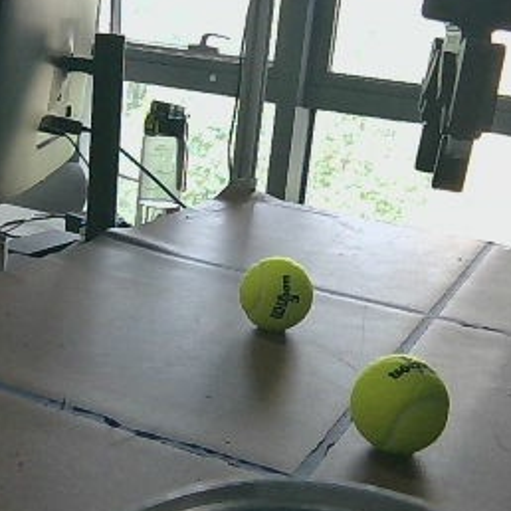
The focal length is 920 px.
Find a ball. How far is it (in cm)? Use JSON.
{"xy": [399, 405], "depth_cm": 60.7}
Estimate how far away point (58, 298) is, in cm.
87.4
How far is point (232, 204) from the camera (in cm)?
136.4
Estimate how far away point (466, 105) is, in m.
0.599
